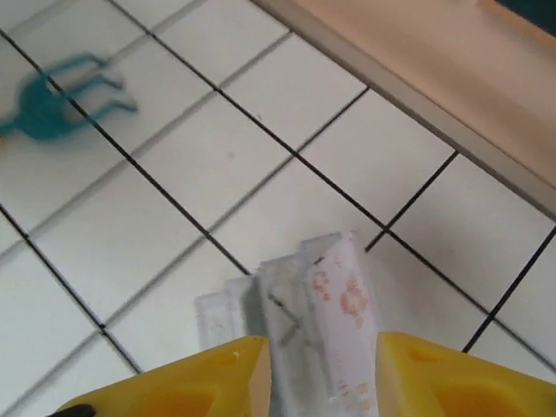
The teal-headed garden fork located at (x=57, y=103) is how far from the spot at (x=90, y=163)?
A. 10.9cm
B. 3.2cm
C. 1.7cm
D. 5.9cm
D
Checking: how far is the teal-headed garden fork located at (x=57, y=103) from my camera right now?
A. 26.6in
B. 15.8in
B
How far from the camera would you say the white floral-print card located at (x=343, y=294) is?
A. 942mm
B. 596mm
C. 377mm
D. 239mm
D
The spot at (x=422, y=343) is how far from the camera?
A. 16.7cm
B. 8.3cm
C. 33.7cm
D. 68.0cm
B
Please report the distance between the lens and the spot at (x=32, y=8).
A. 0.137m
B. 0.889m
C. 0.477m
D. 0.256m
C
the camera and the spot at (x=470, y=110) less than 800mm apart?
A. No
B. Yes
B
